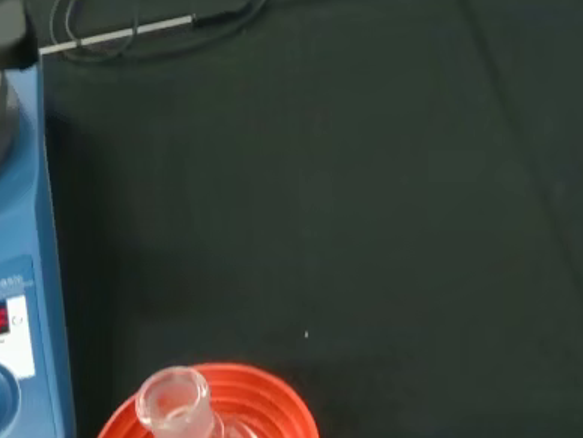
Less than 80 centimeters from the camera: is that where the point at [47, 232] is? Yes
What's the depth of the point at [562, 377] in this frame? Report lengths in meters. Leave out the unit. 0.424
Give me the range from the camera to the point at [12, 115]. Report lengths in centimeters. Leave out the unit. 49.7
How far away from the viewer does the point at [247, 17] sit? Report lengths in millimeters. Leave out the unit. 642
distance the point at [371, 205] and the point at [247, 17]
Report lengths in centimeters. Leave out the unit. 20.2
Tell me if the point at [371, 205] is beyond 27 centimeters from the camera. Yes
